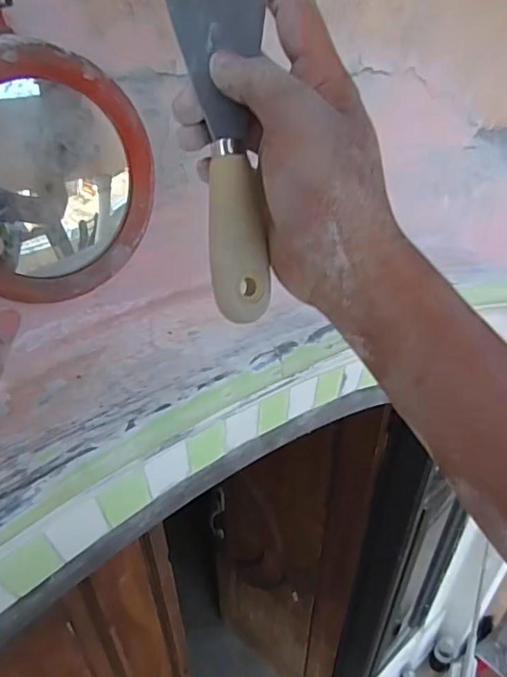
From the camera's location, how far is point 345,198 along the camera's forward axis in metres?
0.214

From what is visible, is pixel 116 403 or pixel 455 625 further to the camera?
pixel 455 625

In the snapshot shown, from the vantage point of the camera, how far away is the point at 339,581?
5.473 feet

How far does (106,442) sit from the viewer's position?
310mm

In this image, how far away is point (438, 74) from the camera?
554 millimetres

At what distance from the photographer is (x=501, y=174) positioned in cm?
76.1

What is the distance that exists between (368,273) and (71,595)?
2.083 ft

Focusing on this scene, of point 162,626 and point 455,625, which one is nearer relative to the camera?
point 162,626

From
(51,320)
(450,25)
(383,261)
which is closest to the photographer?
(383,261)

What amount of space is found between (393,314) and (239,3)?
168mm

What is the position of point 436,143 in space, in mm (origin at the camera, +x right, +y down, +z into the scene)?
(211, -220, 612)

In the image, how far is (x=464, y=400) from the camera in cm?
22.7

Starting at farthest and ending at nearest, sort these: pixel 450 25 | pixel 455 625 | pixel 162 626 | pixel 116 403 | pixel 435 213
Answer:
pixel 455 625 > pixel 162 626 > pixel 435 213 > pixel 450 25 > pixel 116 403

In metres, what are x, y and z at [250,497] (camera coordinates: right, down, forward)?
(-0.013, 0.607, 1.876)

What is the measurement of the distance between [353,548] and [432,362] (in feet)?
4.867

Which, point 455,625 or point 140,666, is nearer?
point 140,666

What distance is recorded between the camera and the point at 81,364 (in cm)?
35.4

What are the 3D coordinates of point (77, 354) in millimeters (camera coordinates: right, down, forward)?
(-126, 14, 364)

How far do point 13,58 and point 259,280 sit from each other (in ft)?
0.542

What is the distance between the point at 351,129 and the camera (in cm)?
22.2

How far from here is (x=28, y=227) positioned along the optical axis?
41.5 cm

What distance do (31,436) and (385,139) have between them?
1.450ft

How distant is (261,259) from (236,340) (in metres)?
0.133
